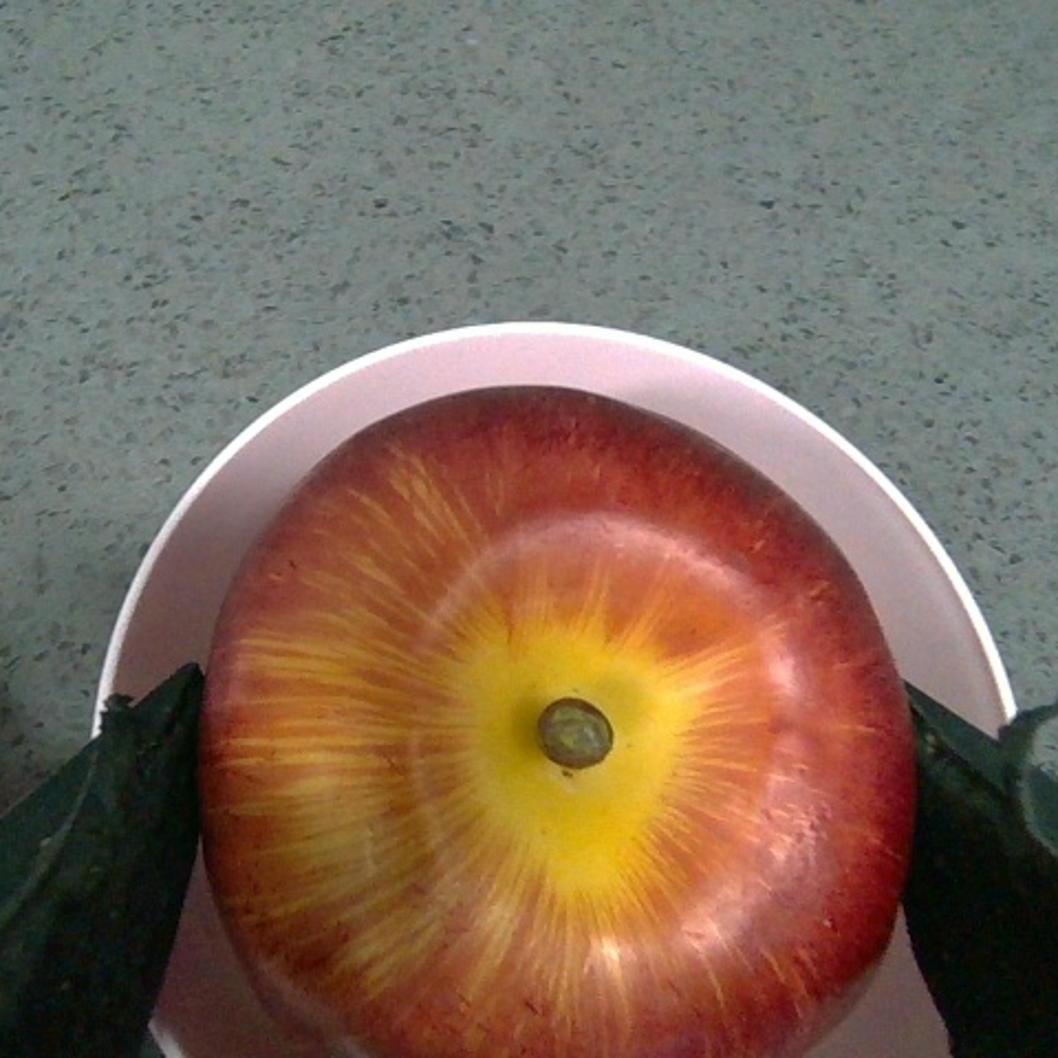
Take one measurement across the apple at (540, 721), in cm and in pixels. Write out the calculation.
True span ≈ 6.6 cm
Opposite edges: (203, 721), (909, 721)
Span in pixels = 909 - 203 = 706 px
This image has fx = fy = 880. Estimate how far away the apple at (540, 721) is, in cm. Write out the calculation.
Distance from the camera = focal length * true span / span in pixels = 880 * 6.6 / 706 = 8.2 cm
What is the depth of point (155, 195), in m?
0.190
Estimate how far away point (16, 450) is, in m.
0.162
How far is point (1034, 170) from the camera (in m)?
0.231
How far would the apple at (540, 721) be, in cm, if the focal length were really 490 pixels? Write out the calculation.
Distance from the camera = focal length * true span / span in pixels = 490 * 6.6 / 706 = 4.6 cm
